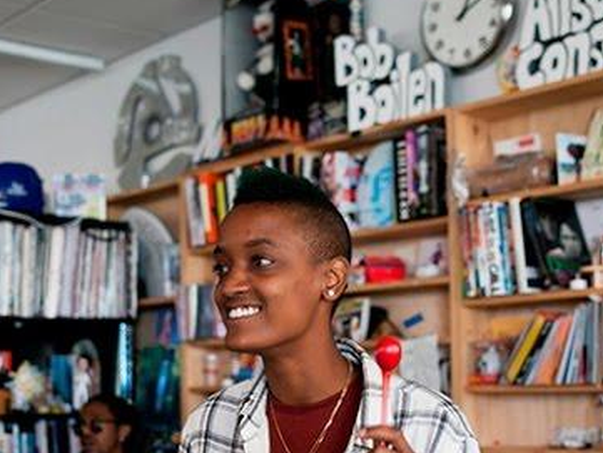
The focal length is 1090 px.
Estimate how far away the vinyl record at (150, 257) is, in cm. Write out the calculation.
Edges: (143, 207), (165, 297)
Physical size ≈ 39.9 cm
Size in pixels = √((165 − 143)² + (297 − 207)²) = 93 px
Depth = focal length × physical size ÷ size in pixels = 1090 × 39.9 ÷ 93 = 467.6 cm
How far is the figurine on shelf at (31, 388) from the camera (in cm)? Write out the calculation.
Edges: (27, 360), (27, 411)
Physical size ≈ 20.5 cm
Size in pixels = 411 − 360 = 51 px
Depth = focal length × physical size ÷ size in pixels = 1090 × 20.5 ÷ 51 = 438.1 cm
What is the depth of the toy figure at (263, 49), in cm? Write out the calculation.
Edges: (264, 1), (252, 107)
Physical size ≈ 39.2 cm
Size in pixels = √((264 − 252)² + (107 − 1)²) = 107 px
Depth = focal length × physical size ÷ size in pixels = 1090 × 39.2 ÷ 107 = 399.3 cm
